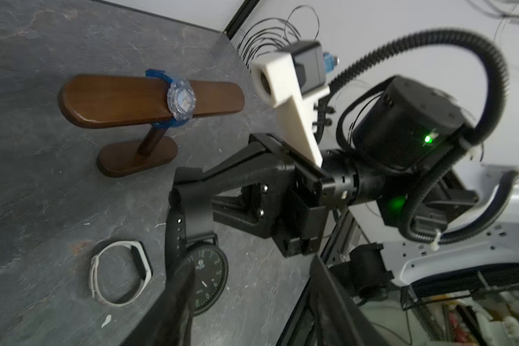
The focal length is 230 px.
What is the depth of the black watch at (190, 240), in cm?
14.3
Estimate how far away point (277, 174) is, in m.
0.176
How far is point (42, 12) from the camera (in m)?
0.391
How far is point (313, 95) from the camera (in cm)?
16.8
